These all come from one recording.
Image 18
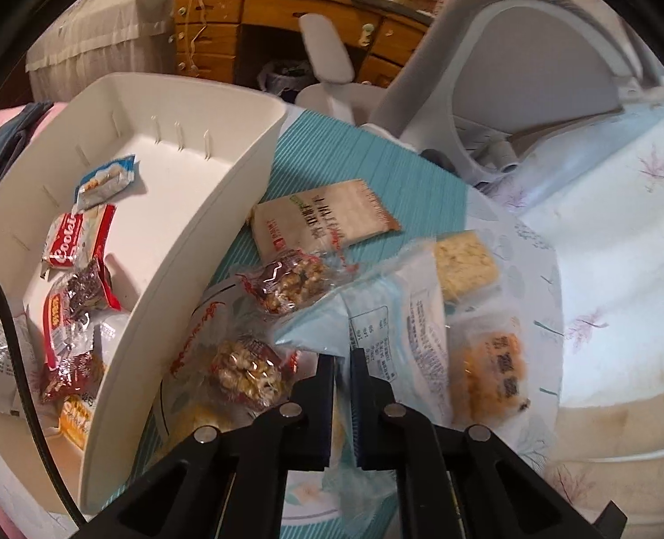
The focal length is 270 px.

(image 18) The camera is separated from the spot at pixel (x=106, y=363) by five inches.
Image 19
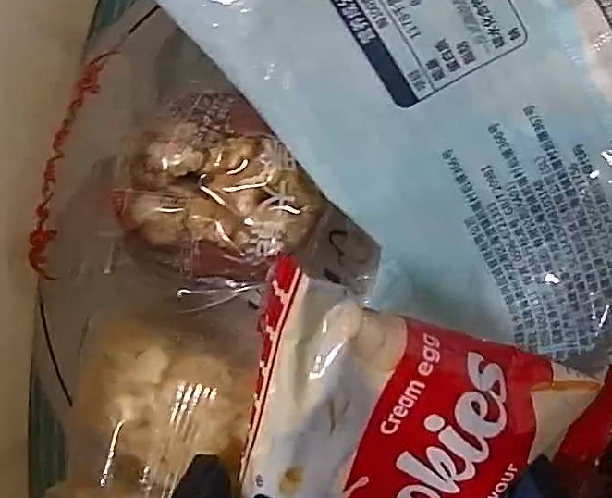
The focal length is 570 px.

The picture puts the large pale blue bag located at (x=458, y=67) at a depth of four inches.
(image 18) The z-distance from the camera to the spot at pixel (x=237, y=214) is seven inches.
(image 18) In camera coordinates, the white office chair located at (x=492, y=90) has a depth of eleven inches.
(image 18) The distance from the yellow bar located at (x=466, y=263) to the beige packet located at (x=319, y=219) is five inches.
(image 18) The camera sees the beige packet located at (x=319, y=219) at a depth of nine inches.
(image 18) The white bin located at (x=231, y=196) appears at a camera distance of six inches.
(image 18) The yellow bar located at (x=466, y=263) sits nine inches from the camera.
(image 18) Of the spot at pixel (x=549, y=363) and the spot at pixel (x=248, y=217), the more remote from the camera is the spot at pixel (x=549, y=363).
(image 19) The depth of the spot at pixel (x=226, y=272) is five inches.
